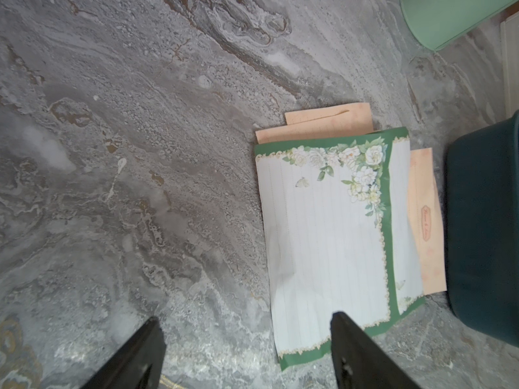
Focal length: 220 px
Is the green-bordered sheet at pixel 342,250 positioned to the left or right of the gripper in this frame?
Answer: Right.
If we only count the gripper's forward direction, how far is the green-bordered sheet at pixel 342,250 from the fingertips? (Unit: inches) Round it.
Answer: Approximately 3in.
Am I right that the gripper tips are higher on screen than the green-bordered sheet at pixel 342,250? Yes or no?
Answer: No.
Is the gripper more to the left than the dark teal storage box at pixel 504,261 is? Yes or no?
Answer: Yes.
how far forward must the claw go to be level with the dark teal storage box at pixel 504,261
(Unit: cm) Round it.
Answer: Approximately 10cm.
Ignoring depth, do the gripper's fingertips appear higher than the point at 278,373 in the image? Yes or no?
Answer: Yes.
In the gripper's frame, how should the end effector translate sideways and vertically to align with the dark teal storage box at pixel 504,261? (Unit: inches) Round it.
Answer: Right: 10in, down: 2in.
